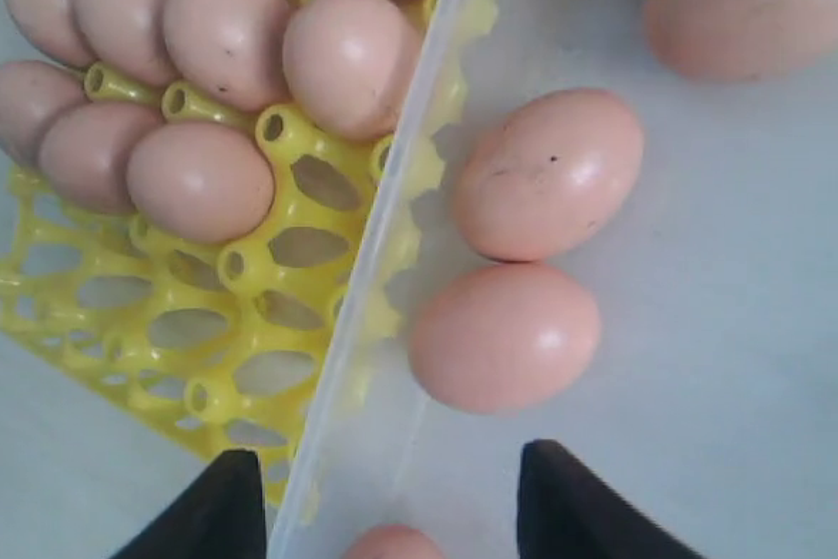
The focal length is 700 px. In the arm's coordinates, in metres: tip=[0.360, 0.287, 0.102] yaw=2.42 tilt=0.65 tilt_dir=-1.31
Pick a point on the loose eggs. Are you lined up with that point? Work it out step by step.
Loose eggs: at (503, 337)
Spot straight below the gripper: (581, 406)
Gap right in the picture: about -0.010 m
Gap up in the picture: about 0.023 m
Picture right, in the arm's axes = (cos(yaw), sin(yaw)) = (cos(2.42), sin(2.42)) = (-0.751, 0.661)
Picture up, in the arm's axes = (-sin(yaw), cos(yaw)) = (-0.661, -0.751)
Move = gap right * picture right + gap up * picture up = -0.010 * (-0.751, 0.661) + 0.023 * (-0.661, -0.751) = (-0.008, -0.024) m
Goal = tip + move = (0.360, 0.287) + (-0.008, -0.024) = (0.352, 0.263) m
Distance to move = sqrt((-0.008)^2 + (-0.024)^2) = 0.025 m
Lined up (within 0.02 m)? 0.025 >= 0.02, so no
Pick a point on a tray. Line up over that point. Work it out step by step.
Tray: at (197, 344)
Spot straight below the gripper: (581, 406)
Gap right in the picture: about -0.146 m
Gap up in the picture: about 0.013 m
Picture right, in the arm's axes = (cos(yaw), sin(yaw)) = (cos(2.42), sin(2.42)) = (-0.751, 0.661)
Picture up, in the arm's axes = (-sin(yaw), cos(yaw)) = (-0.661, -0.751)
Move = gap right * picture right + gap up * picture up = -0.146 * (-0.751, 0.661) + 0.013 * (-0.661, -0.751) = (0.101, -0.106) m
Goal = tip + move = (0.360, 0.287) + (0.101, -0.106) = (0.461, 0.181) m
Distance to move = sqrt(0.101^2 + (-0.106)^2) = 0.146 m
Lined up before the move (within 0.02 m)? 0.146 >= 0.02, so no
